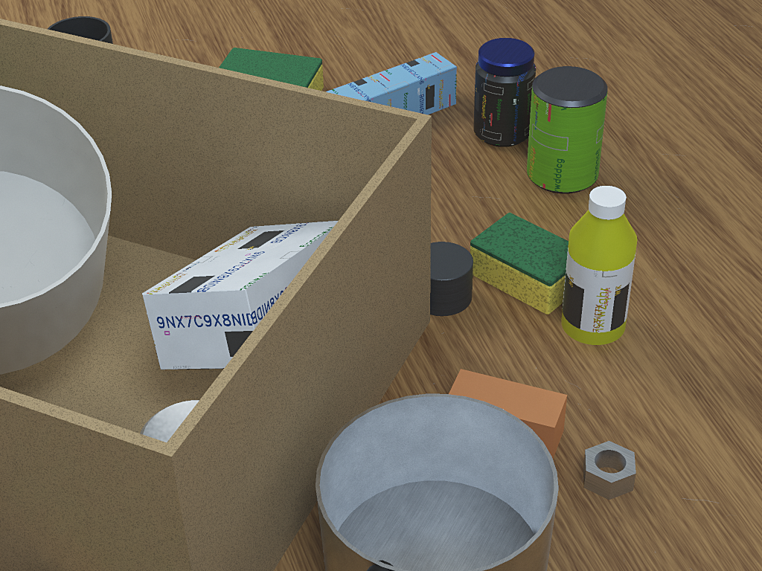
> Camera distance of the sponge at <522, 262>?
47.0 inches.
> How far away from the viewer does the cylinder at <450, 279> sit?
46.1 inches.
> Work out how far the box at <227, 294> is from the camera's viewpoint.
38.5 inches.
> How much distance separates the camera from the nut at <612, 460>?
41.3 inches.
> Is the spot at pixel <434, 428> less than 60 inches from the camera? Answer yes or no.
Yes.
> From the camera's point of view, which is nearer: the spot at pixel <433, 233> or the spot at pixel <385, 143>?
The spot at pixel <385, 143>.
